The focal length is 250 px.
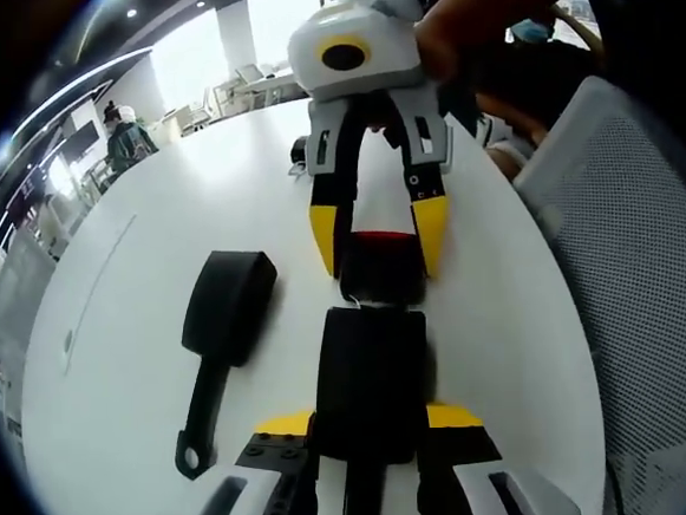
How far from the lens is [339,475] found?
90mm

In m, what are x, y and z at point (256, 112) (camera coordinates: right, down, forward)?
(-0.236, -0.390, 0.564)

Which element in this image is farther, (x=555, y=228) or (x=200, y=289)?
(x=555, y=228)

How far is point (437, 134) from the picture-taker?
0.443ft

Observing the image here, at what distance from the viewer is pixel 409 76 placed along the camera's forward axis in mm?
125

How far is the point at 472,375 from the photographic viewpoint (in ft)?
0.372

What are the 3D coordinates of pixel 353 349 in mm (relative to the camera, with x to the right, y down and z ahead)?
(4, 40, 106)

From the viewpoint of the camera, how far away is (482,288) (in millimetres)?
147

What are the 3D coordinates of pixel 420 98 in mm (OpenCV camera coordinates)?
(47, -106, 135)

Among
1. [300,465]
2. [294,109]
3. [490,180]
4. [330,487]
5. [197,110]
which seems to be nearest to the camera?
[300,465]

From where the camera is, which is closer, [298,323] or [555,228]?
[298,323]

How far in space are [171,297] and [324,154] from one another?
0.573ft

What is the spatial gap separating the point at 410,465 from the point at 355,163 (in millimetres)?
195

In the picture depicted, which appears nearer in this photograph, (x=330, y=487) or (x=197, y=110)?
(x=330, y=487)

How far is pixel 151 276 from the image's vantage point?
0.209m

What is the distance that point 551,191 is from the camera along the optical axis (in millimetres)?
186

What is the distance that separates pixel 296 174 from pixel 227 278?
6.56 inches

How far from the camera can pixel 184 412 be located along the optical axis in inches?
4.65

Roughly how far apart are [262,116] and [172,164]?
23.5 cm

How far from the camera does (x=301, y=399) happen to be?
0.120 meters

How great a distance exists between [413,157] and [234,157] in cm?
32.0

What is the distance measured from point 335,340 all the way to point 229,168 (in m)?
0.322

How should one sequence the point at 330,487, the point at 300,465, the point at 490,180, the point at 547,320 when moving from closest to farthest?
1. the point at 300,465
2. the point at 330,487
3. the point at 547,320
4. the point at 490,180
